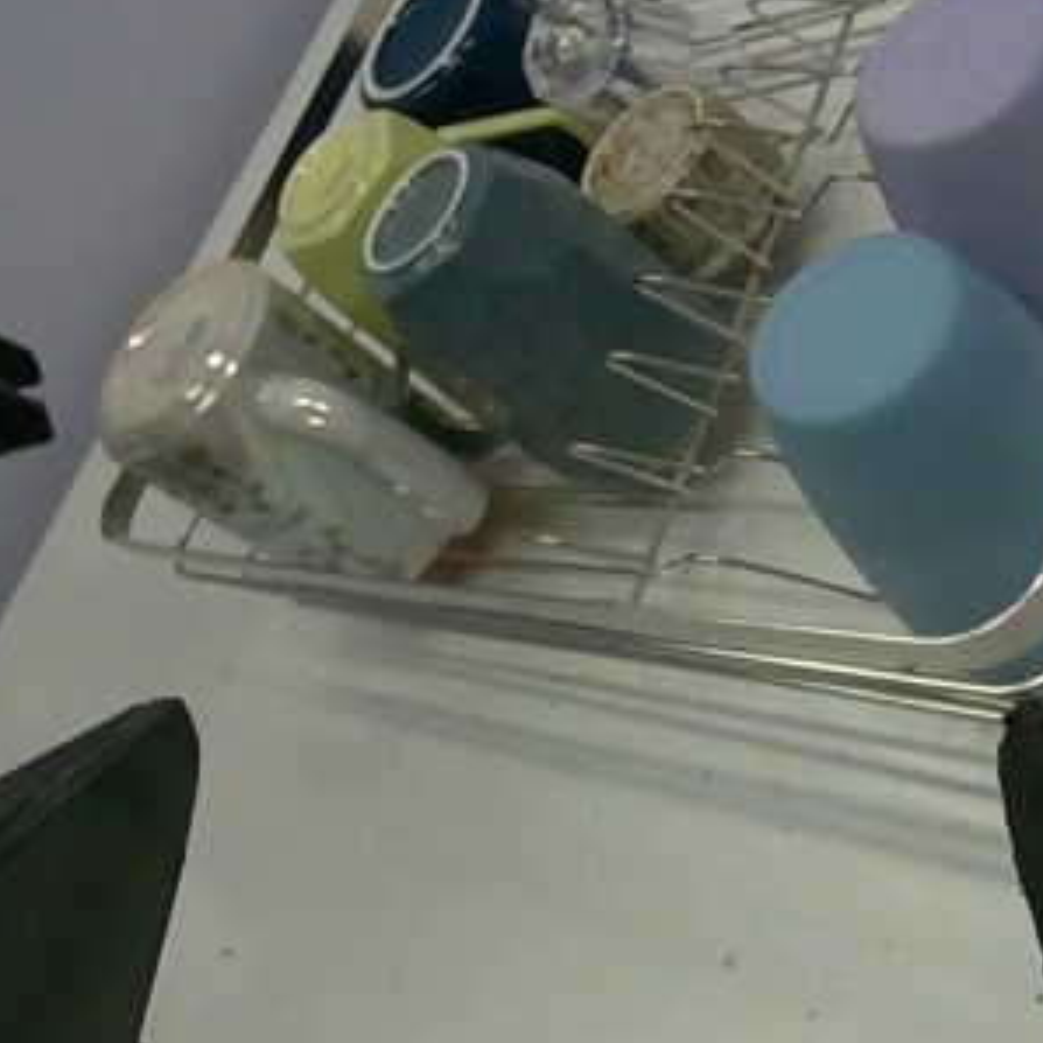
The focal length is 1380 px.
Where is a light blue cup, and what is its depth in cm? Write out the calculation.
Position in the image: (922, 400)
Edges: (819, 512), (1040, 325)
Size in the image = √((1040 − 819)² + (512 − 325)²) = 289 px
Actual size ≈ 6.2 cm
Distance = focal length × actual size / size in the image = 1380 × 6.2 / 289 = 29.6 cm
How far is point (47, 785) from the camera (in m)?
0.108
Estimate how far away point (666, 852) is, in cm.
43.0
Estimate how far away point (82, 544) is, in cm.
79.7
